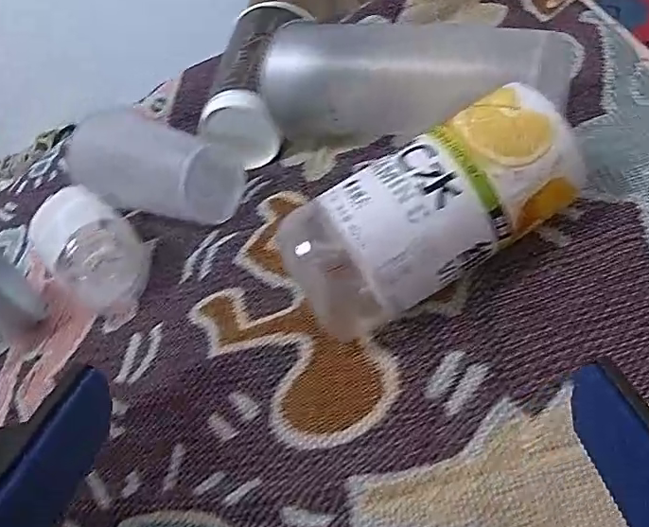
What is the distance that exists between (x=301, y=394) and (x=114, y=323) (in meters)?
0.170

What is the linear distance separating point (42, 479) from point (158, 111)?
541 mm

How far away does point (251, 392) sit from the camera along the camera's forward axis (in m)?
0.272

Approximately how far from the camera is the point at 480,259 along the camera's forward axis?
243 millimetres

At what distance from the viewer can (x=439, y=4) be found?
0.462 meters

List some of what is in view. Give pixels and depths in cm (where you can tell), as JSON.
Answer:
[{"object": "lemon-labelled clear cup", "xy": [433, 210]}, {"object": "patterned cloth", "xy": [528, 399], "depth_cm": 20.3}]

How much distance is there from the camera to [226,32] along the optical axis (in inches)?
69.31

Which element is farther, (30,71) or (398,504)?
(30,71)

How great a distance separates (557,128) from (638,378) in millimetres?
108

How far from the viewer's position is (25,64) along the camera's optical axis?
1.790m

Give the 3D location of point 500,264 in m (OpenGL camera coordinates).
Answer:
(0.081, -0.001, -0.258)

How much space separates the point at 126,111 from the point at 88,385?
387 millimetres

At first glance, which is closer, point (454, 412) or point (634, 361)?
point (634, 361)

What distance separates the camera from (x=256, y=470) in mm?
237

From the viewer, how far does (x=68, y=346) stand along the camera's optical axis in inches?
14.67

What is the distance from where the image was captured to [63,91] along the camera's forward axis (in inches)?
73.51

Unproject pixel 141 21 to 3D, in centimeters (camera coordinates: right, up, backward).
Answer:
(-60.9, 78.1, -172.2)

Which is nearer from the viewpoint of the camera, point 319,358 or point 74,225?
point 319,358
